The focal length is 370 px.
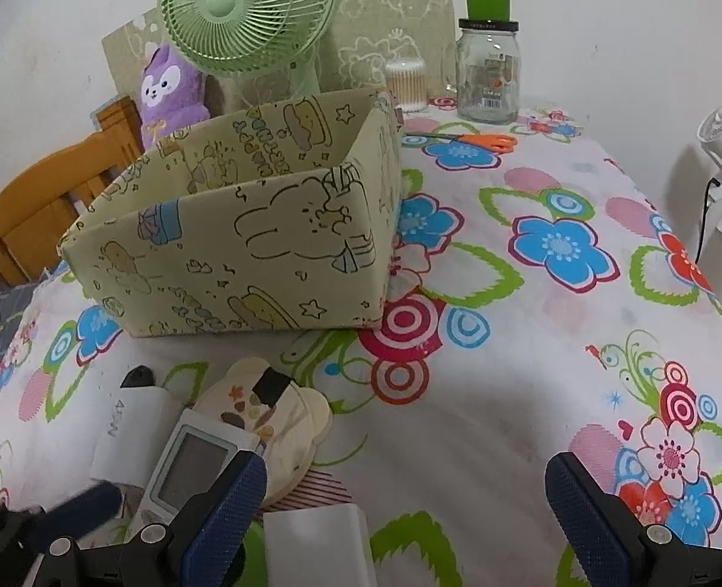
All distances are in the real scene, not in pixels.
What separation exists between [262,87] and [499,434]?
0.61 m

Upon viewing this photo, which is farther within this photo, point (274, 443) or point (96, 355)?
point (96, 355)

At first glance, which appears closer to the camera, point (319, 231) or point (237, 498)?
point (237, 498)

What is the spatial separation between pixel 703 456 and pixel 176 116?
0.68 meters

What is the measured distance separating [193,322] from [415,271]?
14.3 cm

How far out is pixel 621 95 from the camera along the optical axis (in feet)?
1.49

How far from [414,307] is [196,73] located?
52.1cm

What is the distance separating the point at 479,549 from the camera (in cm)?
11.7

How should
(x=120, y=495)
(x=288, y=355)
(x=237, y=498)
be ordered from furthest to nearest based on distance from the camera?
(x=288, y=355)
(x=120, y=495)
(x=237, y=498)

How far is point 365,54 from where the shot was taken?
497 millimetres

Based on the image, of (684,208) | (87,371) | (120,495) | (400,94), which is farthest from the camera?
(684,208)

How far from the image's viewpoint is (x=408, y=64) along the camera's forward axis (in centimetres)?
44.1

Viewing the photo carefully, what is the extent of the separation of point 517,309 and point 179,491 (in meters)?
0.20

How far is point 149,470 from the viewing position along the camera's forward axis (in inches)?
5.75

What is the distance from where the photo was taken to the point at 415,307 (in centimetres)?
21.4

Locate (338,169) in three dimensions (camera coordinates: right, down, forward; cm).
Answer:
(-1.0, -4.9, 14.1)

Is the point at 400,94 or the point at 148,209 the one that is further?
the point at 400,94

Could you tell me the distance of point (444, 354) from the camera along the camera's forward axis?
18.8 centimetres

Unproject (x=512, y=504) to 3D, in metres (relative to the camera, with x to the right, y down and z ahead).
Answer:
(0.062, 0.087, 0.127)

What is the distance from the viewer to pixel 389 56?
49.6 cm

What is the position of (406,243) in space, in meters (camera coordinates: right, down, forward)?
(0.031, -0.035, 0.259)

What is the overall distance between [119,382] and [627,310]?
0.34 meters

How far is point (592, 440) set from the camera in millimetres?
137
